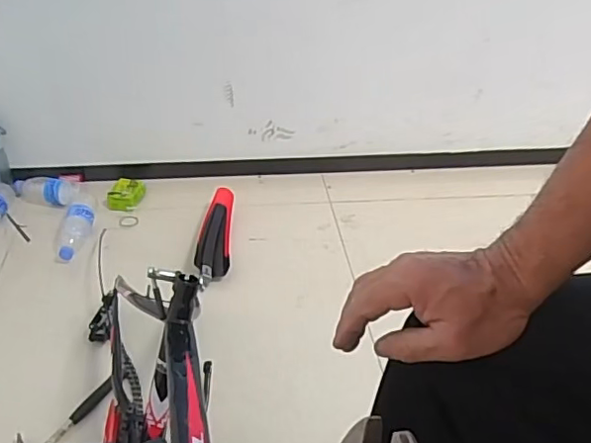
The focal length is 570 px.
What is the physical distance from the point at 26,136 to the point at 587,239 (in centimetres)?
128.9

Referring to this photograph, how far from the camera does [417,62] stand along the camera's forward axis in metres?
1.446

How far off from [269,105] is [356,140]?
0.872ft

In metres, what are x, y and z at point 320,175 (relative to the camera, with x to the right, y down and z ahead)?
(0.062, -0.124, 1.576)

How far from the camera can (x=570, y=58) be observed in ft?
4.942

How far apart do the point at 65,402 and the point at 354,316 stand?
713mm

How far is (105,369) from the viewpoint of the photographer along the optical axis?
1013 mm

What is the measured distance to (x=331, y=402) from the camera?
100.9cm

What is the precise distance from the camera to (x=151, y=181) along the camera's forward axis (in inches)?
58.70

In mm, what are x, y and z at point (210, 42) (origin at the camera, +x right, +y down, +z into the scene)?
(-195, -407, 1290)

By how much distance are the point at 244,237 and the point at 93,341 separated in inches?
16.90

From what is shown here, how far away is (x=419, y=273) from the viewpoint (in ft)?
1.402

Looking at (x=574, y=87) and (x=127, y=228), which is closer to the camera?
(x=127, y=228)

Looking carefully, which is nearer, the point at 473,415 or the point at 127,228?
the point at 473,415

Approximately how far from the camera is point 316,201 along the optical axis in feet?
4.875

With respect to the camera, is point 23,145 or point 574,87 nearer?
point 23,145

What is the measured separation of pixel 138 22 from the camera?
1.229 meters

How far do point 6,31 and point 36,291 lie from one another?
0.569 metres

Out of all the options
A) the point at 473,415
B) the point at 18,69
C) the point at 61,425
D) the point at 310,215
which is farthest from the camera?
the point at 310,215

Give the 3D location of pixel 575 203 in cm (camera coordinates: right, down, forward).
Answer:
(17.8, -1.1, 39.8)

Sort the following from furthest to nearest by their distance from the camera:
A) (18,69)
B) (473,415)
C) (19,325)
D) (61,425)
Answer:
(18,69), (19,325), (61,425), (473,415)

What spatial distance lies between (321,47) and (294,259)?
49.8 centimetres

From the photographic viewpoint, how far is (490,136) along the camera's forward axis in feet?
5.307
